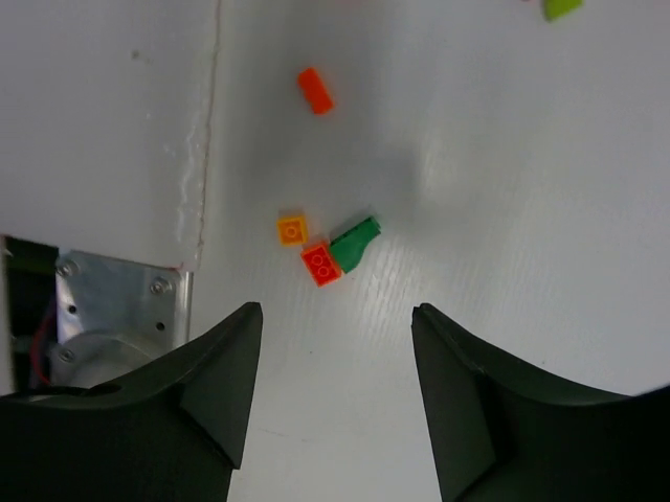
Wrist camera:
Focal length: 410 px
Prompt: For my lab report, what is the width of the small orange lego at column 291, row 227? No need to be exact.
Response: 17 mm

Prompt: how far away is the small orange lego at column 291, row 227 from the camera in this shot
A. 245 mm B. 345 mm
Response: A.

